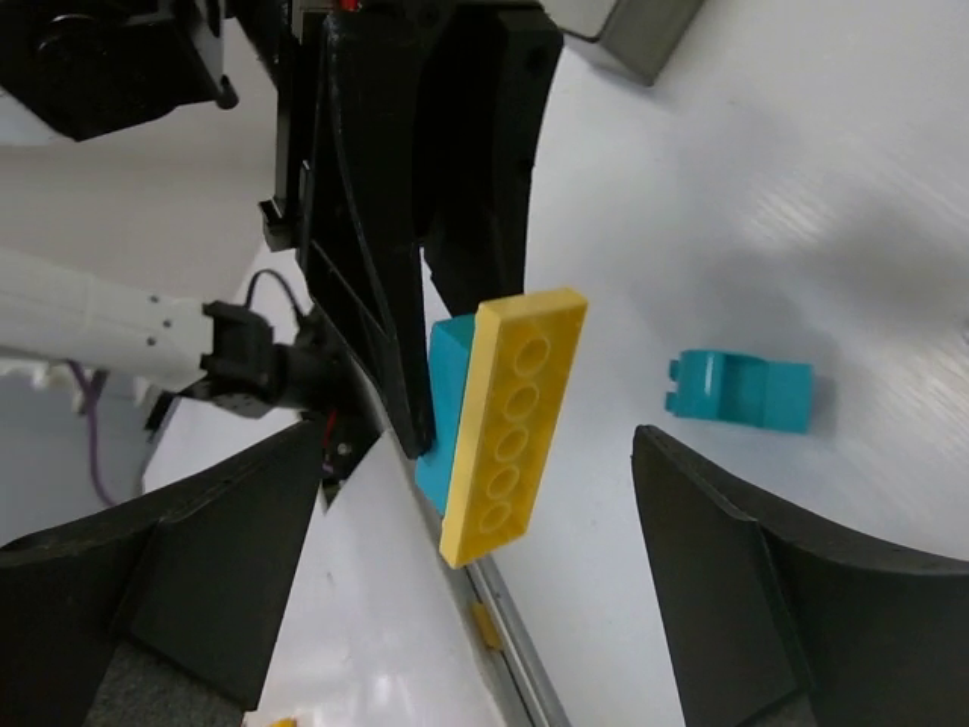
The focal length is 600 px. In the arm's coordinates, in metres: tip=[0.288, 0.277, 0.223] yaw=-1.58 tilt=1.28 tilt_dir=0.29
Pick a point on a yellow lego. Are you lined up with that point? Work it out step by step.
Yellow lego: pixel (526, 333)
Going straight down, the gripper lands at: (781, 484)
Offset right in the picture ≈ 0.012 m, after correcting for the viewing angle (in raw pixels, the point is left of the landing spot)
Offset up in the picture ≈ 0.026 m
Picture right, in the arm's axes = (cos(yaw), sin(yaw)) = (cos(-1.58), sin(-1.58)) = (-0.009, -1.000)
Picture up, in the arm's axes = (-sin(yaw), cos(yaw)) = (1.000, -0.009)
Move = offset right · picture right + offset up · picture up = 0.012 · (-0.009, -1.000) + 0.026 · (1.000, -0.009) = (0.026, -0.012) m
Target = tip + move = (0.288, 0.277) + (0.026, -0.012) = (0.314, 0.265) m
Length of the move = √(0.026² + (-0.012)²) = 0.029 m
Lined up (within 0.02 m)? 0.029 ≥ 0.02, so no
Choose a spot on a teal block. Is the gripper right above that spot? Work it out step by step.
Teal block: pixel (451, 336)
Going straight down, the gripper lands at: (781, 484)
Offset right in the picture ≈ -0.014 m
Offset up in the picture ≈ 0.030 m
Picture right, in the arm's axes = (cos(yaw), sin(yaw)) = (cos(-1.58), sin(-1.58)) = (-0.009, -1.000)
Picture up, in the arm's axes = (-sin(yaw), cos(yaw)) = (1.000, -0.009)
Move = offset right · picture right + offset up · picture up = -0.014 · (-0.009, -1.000) + 0.030 · (1.000, -0.009) = (0.030, 0.014) m
Target = tip + move = (0.288, 0.277) + (0.030, 0.014) = (0.318, 0.291) m
Length of the move = √(0.030² + 0.014²) = 0.033 m
Lined up (within 0.02 m)? 0.033 ≥ 0.02, so no
